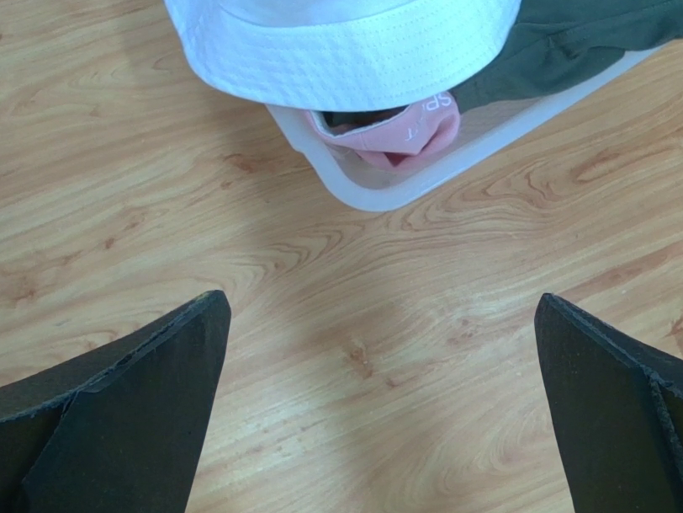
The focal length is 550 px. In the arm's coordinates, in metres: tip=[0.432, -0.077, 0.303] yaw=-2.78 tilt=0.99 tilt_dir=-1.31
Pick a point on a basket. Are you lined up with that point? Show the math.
Basket: pixel (382, 193)
Spot straight below the gripper: (331, 299)
Error right in the image ≈ 0.025 m
Error up in the image ≈ 0.066 m
Image right, in the arm's axes = (cos(yaw), sin(yaw)) = (cos(-2.78), sin(-2.78)) = (-0.935, -0.354)
Image up, in the arm's axes = (-sin(yaw), cos(yaw)) = (0.354, -0.935)
Move = error right × image right + error up × image up = 0.025 × (-0.935, -0.354) + 0.066 × (0.354, -0.935) = (0.000, -0.071) m
Goal = tip + move = (0.432, -0.077) + (0.000, -0.071) = (0.432, -0.148) m
Distance to move = √(0.000² + (-0.071)²) = 0.071 m
Lined up (within 0.02 m)? 0.071 ≥ 0.02, so no
